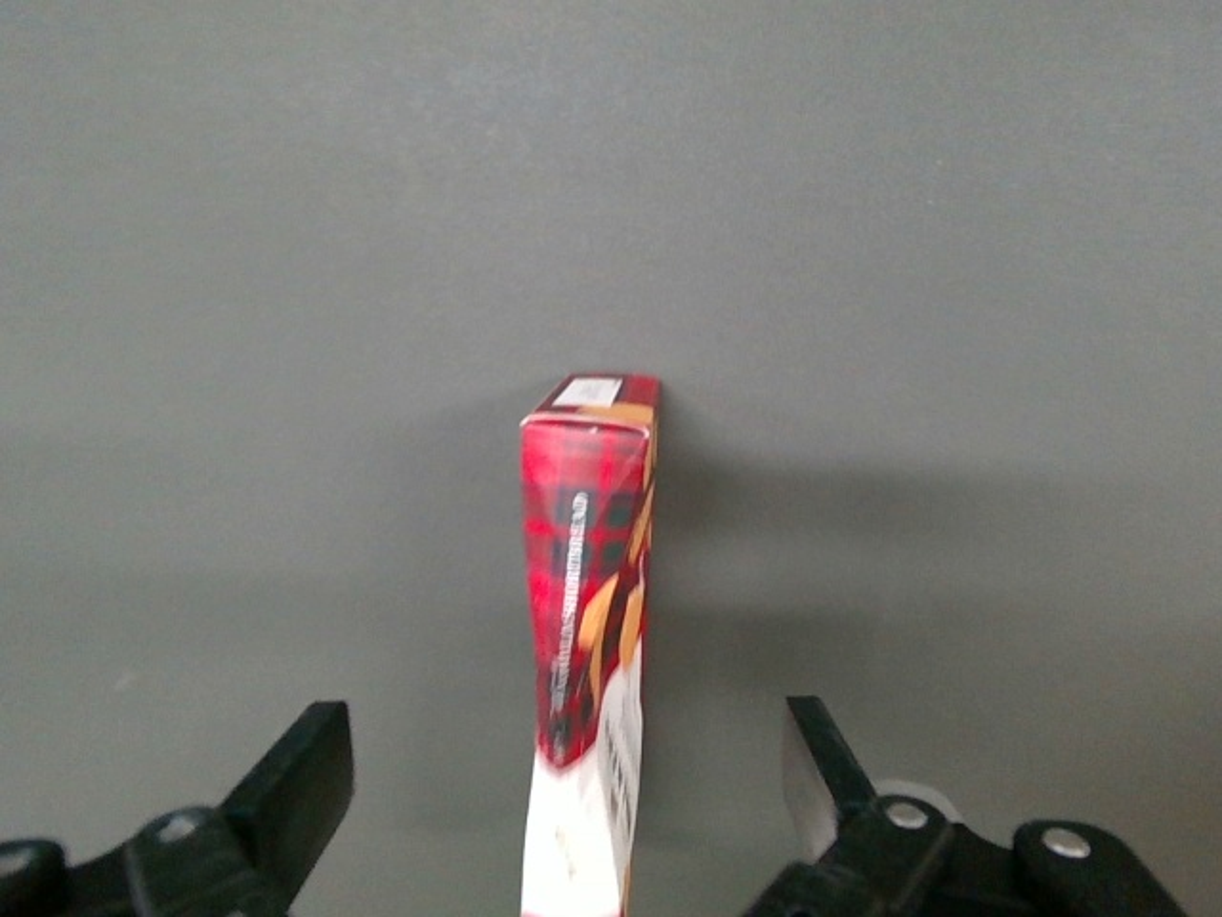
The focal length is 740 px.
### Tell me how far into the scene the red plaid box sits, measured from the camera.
Its depth is about 22.0cm.

